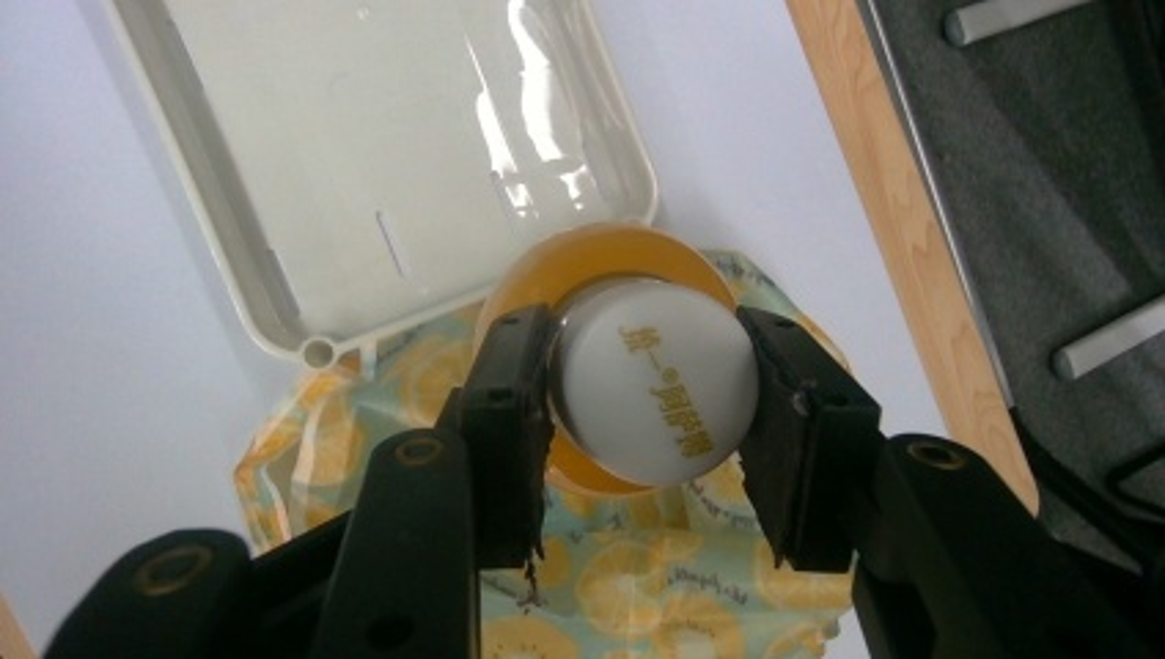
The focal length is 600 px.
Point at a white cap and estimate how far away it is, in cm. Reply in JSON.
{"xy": [652, 358], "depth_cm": 9.0}
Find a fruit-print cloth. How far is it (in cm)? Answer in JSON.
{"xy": [660, 583], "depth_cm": 27.0}
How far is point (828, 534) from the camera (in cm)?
8.0
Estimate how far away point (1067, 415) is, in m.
1.265
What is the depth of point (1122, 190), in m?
1.327
